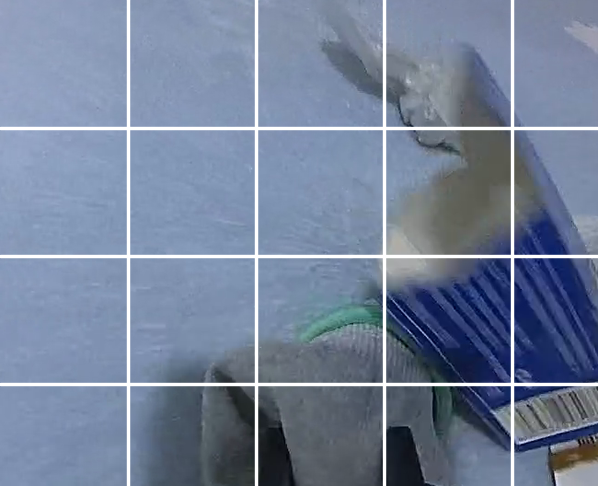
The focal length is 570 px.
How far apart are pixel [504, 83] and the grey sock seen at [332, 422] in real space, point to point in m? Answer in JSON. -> {"answer_m": 0.323}
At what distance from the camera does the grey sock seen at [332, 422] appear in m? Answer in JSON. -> {"answer_m": 0.110}
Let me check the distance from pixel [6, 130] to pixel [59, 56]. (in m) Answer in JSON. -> {"answer_m": 0.059}
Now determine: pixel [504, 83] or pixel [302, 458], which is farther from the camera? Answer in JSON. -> {"answer": "pixel [504, 83]"}
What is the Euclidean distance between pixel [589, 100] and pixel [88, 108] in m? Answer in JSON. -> {"answer_m": 0.368}
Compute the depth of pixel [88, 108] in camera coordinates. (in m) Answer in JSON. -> {"answer_m": 0.232}
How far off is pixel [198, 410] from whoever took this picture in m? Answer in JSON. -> {"answer_m": 0.162}
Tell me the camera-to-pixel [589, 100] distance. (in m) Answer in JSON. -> {"answer_m": 0.400}
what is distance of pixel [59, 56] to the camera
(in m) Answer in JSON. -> {"answer_m": 0.250}
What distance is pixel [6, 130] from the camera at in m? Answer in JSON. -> {"answer_m": 0.211}
